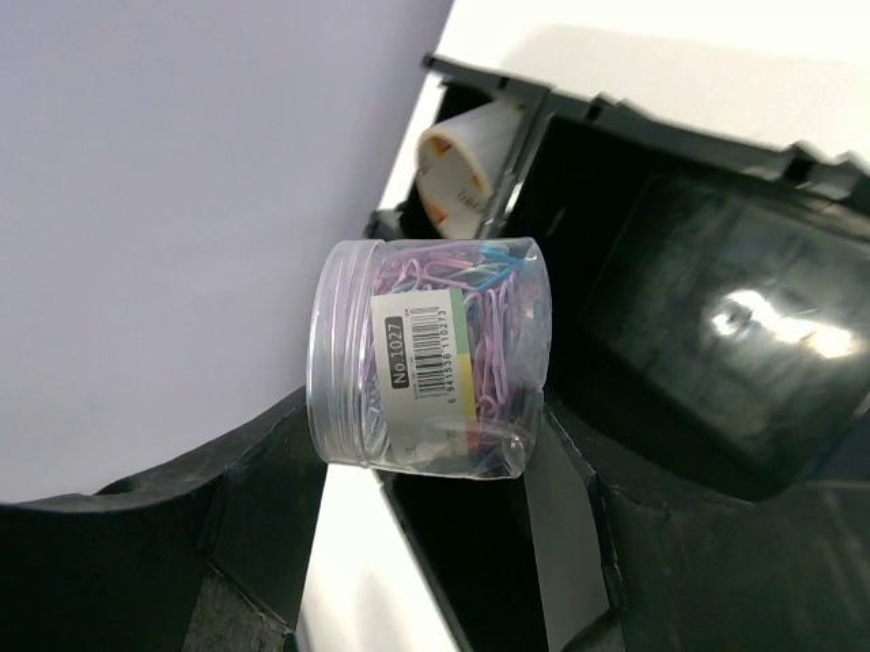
Q1. Does the TCP fall short of the tape roll @ 464,150 after 34 centimetres along its heading? (yes/no)
A1. no

Q2. How far should the hand move laterally to line up with the tape roll @ 464,150? Report lengths in centimetres.
A2. 1.4 centimetres to the right

